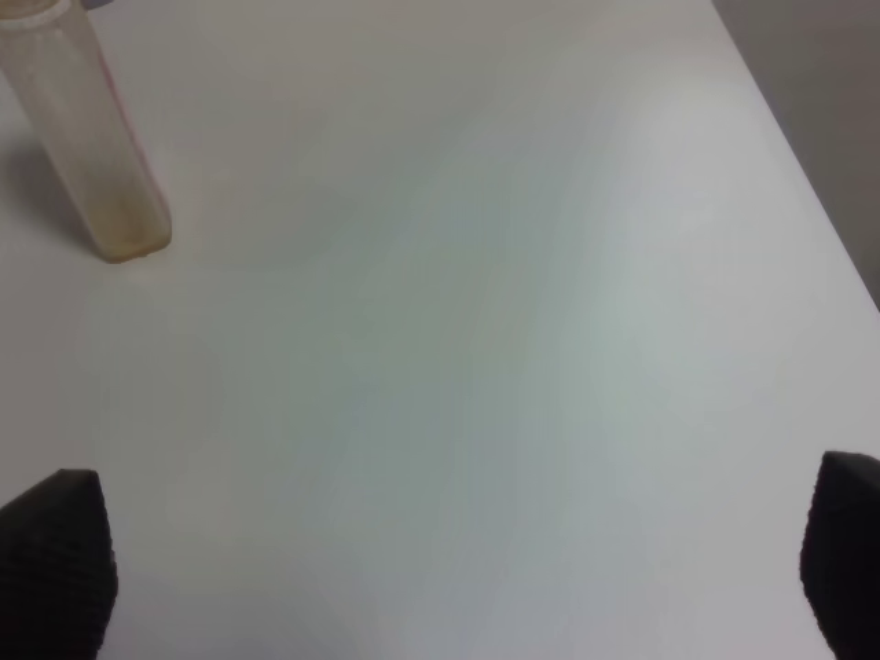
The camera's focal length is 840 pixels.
Aligning the claw with the bottle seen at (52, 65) in the tool frame takes 16.1 centimetres left and 3.9 centimetres up.
Looking down the gripper's axis, the fingertips are behind the bottle by 28.3 centimetres.
